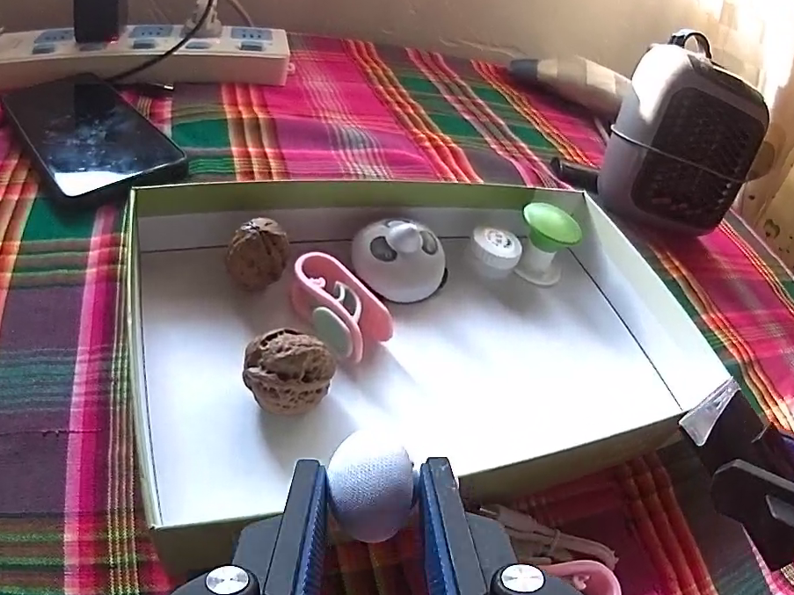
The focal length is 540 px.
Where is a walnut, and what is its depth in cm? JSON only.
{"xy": [290, 368], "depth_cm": 17.2}
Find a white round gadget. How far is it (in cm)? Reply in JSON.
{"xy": [368, 471], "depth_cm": 11.1}
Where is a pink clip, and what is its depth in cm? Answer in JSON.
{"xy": [324, 285], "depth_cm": 22.1}
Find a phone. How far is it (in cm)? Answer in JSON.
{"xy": [90, 146], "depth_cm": 25.9}
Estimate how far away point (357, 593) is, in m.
0.152
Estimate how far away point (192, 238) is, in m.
0.227
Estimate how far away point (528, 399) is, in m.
0.218
